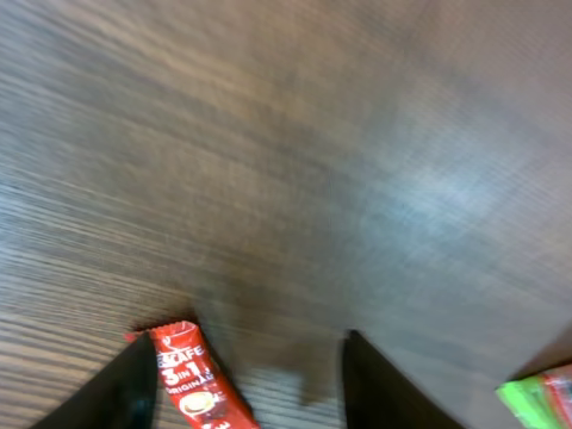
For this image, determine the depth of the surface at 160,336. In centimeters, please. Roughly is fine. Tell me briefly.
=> I'd say 18 centimetres.
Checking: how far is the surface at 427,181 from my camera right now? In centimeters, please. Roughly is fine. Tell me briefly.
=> The surface at 427,181 sits about 19 centimetres away.
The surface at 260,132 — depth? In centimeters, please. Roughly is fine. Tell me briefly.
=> About 16 centimetres from the camera.
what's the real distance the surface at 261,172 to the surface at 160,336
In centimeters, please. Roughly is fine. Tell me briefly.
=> My estimate is 9 centimetres.
